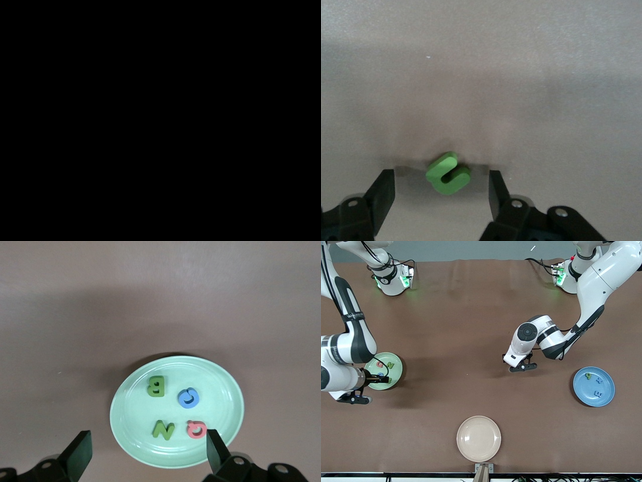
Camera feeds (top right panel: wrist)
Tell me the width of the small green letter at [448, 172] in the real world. ~0.9 in.
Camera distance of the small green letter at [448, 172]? ~6.2 in.
